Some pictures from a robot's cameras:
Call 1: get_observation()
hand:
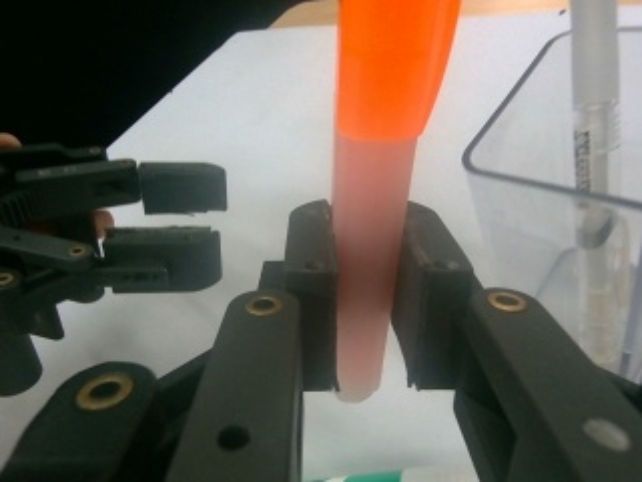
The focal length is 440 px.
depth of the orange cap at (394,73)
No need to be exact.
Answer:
7 cm
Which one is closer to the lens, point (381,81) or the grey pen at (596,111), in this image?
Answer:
point (381,81)
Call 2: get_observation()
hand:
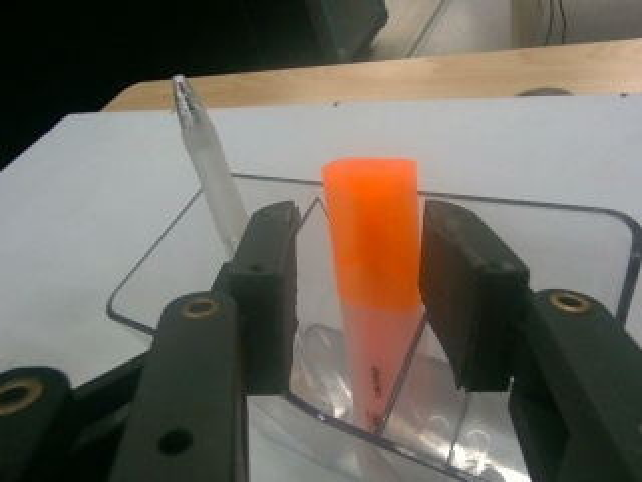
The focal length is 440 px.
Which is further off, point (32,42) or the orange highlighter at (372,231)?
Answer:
point (32,42)
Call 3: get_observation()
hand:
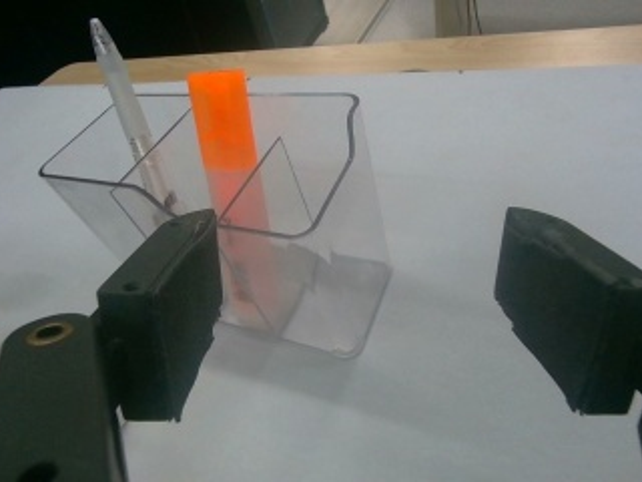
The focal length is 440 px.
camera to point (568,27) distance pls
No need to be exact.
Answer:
170 cm
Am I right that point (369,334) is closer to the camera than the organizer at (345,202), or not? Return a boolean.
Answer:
false
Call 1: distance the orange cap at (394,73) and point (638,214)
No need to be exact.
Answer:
6 cm
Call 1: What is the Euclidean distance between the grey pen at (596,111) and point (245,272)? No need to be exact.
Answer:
20 cm
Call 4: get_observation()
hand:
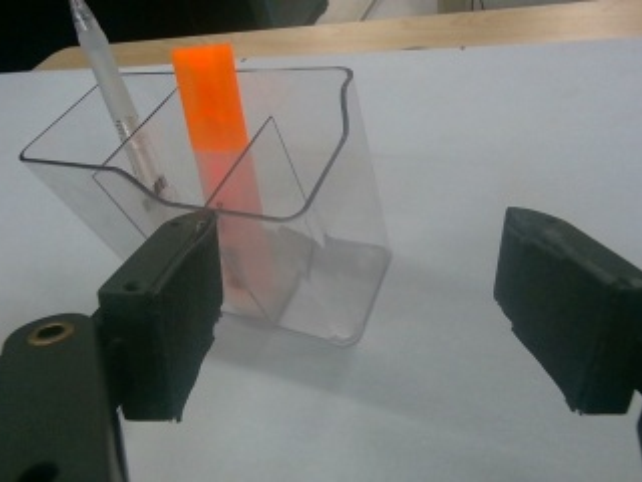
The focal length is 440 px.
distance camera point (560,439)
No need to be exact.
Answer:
15 cm
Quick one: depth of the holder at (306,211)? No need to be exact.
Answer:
13 cm
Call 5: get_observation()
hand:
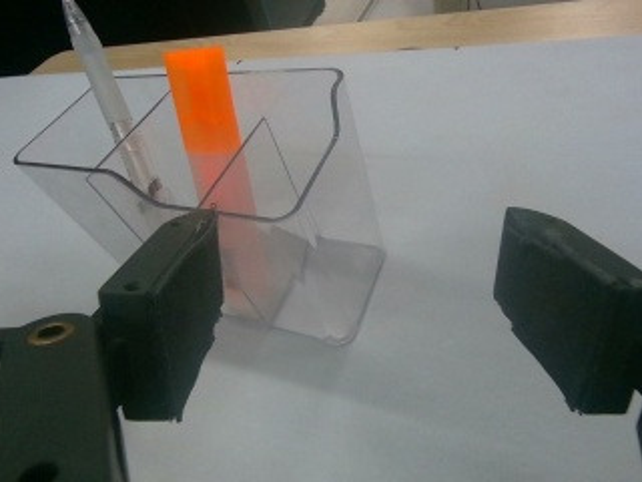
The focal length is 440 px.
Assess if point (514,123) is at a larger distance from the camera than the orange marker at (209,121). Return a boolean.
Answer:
true
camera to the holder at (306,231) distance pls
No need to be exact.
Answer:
14 cm
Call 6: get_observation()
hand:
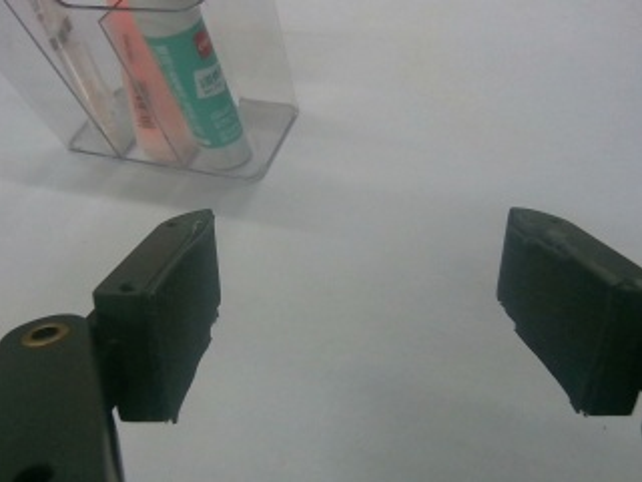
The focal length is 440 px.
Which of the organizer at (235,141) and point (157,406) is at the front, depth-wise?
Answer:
point (157,406)
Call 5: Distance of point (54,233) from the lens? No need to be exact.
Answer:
32 cm
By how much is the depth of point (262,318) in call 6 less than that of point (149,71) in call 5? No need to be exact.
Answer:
29 cm
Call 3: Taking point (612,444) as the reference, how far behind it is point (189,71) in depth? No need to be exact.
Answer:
38 cm
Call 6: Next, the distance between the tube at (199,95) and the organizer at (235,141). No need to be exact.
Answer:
3 cm
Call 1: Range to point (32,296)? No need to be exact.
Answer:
14 cm
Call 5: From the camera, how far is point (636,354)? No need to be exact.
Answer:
7 cm
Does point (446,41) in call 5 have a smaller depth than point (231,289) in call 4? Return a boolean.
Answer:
false
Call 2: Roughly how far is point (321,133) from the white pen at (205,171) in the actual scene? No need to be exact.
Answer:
22 cm
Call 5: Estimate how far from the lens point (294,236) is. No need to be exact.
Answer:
14 cm
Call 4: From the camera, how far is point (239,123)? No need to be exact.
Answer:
17 cm
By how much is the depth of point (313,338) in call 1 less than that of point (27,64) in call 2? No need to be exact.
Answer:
75 cm
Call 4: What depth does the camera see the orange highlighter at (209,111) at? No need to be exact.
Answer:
17 cm
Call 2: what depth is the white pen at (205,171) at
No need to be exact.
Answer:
14 cm
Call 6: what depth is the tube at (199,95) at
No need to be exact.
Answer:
18 cm
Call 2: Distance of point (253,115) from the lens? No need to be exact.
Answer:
40 cm
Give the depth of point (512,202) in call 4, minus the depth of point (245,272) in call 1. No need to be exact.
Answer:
-4 cm
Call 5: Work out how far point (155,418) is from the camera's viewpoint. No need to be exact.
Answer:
8 cm
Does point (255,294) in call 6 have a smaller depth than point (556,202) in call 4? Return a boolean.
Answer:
true
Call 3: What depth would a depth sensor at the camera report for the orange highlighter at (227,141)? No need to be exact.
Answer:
18 cm
